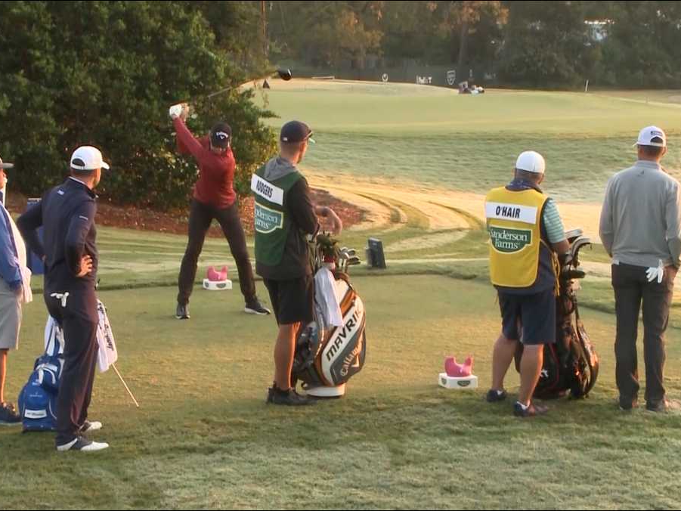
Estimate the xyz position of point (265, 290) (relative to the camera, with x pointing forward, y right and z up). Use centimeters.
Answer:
(1312, -82, -38)

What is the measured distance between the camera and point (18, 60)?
2476cm

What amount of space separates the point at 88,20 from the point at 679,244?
1904 cm

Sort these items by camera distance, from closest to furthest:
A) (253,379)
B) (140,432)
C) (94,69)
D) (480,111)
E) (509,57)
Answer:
1. (140,432)
2. (253,379)
3. (94,69)
4. (480,111)
5. (509,57)

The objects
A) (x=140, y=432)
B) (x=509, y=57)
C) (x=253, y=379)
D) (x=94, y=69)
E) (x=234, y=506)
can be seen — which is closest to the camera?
(x=234, y=506)

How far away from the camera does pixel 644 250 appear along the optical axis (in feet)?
27.7

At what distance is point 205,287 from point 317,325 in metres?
5.07

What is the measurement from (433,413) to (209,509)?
91.8 inches

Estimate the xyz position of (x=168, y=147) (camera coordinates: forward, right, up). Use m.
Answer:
(26.31, -3.76, 2.36)

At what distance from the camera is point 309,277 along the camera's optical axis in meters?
8.11

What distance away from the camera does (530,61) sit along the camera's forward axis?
217 ft

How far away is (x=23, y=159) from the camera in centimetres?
2463

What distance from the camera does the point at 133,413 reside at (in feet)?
25.9

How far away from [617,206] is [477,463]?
8.25 ft

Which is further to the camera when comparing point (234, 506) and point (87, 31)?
point (87, 31)

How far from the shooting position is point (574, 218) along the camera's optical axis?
99.3 feet

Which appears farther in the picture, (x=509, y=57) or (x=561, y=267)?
(x=509, y=57)

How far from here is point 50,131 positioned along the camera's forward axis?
24297 mm

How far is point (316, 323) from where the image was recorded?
27.2 feet

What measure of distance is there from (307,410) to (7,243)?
2.24 meters

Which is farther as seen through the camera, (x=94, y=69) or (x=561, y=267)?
(x=94, y=69)

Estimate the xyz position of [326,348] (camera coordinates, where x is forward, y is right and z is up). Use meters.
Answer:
(8.31, -0.10, -0.64)

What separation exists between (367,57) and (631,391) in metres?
64.4
